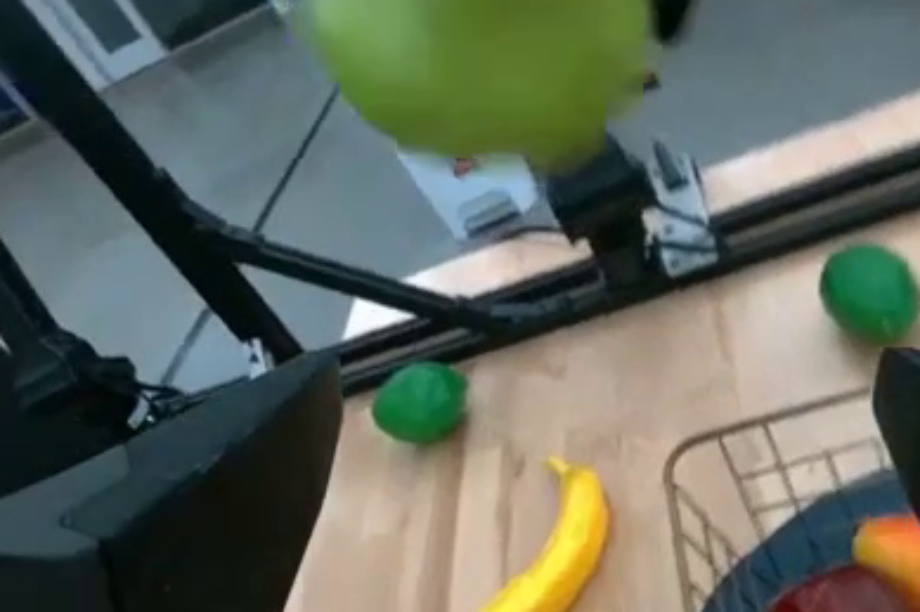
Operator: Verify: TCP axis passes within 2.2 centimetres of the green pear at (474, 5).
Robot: no
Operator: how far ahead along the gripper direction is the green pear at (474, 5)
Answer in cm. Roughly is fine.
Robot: To be level with the green pear at (474, 5), the gripper must still advance 6 centimetres.
